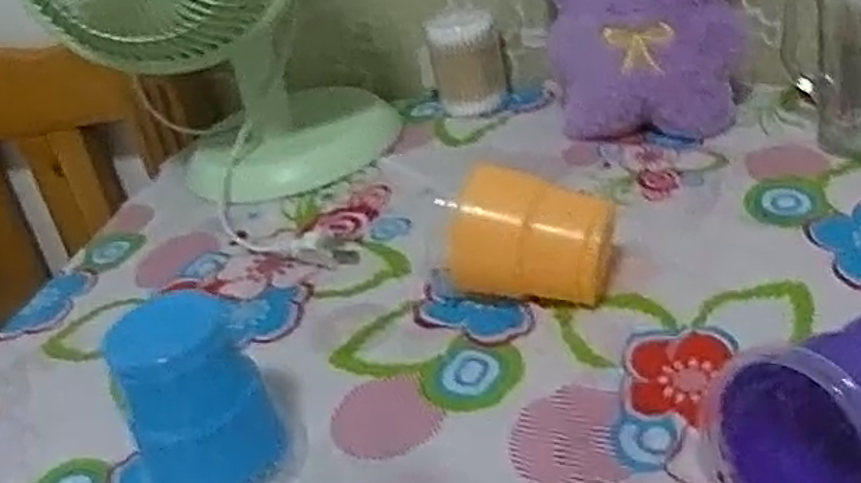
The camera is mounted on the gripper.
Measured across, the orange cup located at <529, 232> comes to 3.2 inches.
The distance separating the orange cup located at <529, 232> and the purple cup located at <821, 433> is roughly 6.5 inches.
